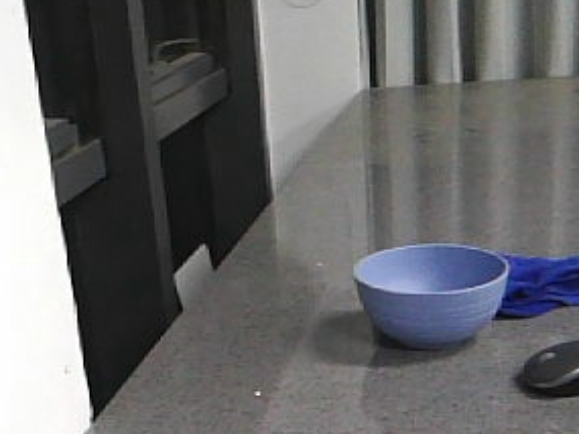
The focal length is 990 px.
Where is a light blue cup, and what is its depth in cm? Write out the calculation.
Location: (429, 295)
Edge pixels: (360, 296), (502, 296)
Apparent size = 502 − 360 = 142 px
Actual size ≈ 12.8 cm
Distance = focal length × actual size / apparent size = 990 × 12.8 / 142 = 89.2 cm
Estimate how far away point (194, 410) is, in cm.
87.5
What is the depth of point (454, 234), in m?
1.287
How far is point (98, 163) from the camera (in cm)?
169.0
